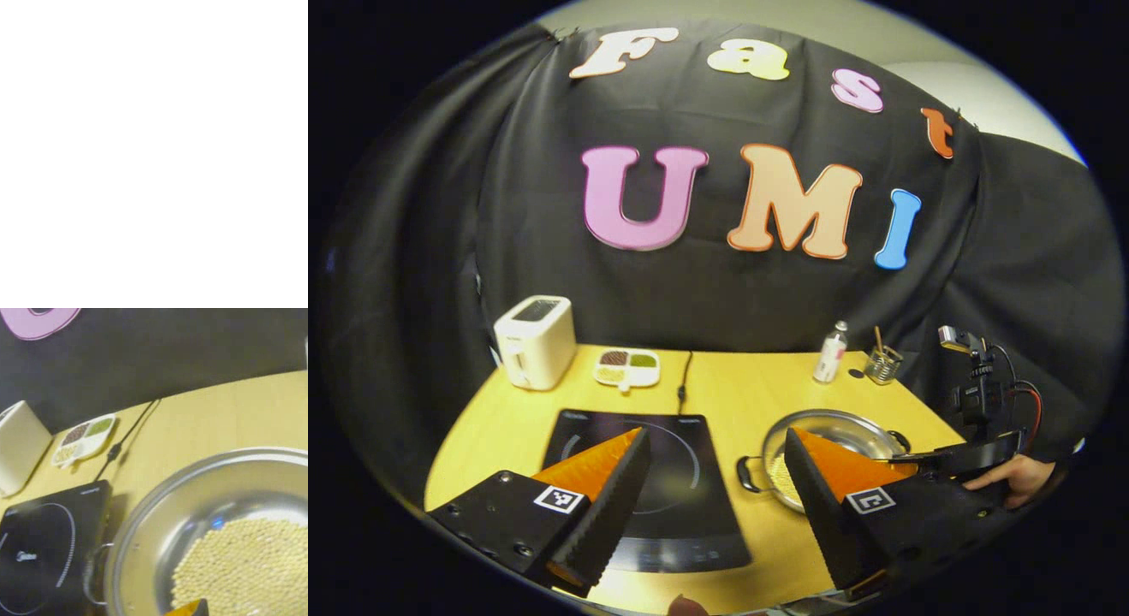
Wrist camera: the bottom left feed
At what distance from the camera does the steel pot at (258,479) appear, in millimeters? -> 286 millimeters
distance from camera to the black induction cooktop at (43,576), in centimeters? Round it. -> 33 centimeters
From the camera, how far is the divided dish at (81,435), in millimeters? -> 666 millimeters
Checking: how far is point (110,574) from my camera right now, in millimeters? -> 258 millimeters
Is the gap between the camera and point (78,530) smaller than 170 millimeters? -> no
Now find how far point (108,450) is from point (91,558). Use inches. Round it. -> 12 inches
